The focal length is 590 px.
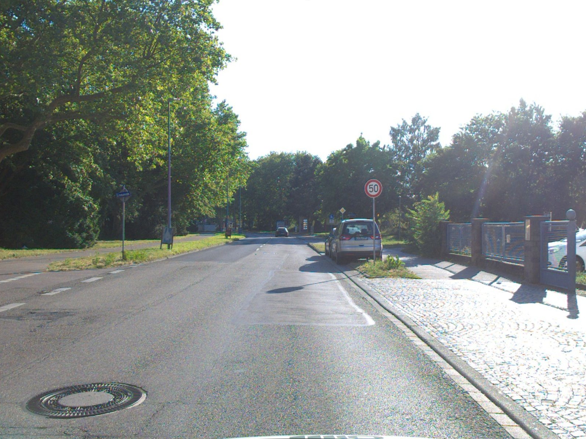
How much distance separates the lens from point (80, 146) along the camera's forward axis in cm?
3544

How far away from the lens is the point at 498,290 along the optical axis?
12.6 metres

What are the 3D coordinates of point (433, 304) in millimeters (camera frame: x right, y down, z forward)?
(2626, 1510, 11008)

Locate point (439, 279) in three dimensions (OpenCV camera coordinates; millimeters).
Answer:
(3837, 1493, 15386)

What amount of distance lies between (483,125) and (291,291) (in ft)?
146

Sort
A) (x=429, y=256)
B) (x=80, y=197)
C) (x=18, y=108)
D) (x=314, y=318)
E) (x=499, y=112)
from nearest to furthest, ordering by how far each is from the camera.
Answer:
(x=314, y=318), (x=429, y=256), (x=18, y=108), (x=80, y=197), (x=499, y=112)

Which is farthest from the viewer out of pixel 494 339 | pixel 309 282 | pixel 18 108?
pixel 18 108

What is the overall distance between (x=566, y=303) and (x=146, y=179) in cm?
5184

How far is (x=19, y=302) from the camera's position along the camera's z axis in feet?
37.2

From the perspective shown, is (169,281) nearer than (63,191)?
Yes

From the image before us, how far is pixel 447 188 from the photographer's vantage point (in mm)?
51721

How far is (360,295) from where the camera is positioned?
1277cm

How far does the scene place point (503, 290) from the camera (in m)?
12.6

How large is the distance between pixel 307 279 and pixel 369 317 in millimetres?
6349

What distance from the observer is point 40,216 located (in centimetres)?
3429

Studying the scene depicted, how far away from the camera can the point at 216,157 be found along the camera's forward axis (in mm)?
61649

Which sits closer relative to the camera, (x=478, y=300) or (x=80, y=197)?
(x=478, y=300)

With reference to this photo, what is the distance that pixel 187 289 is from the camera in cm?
1366

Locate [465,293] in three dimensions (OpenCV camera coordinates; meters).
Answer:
(3.63, 1.49, 12.41)

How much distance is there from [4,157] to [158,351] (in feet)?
102

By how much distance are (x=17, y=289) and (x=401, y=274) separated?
10.0m

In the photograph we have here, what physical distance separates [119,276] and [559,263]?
11.6 metres

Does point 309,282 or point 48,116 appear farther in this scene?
point 48,116
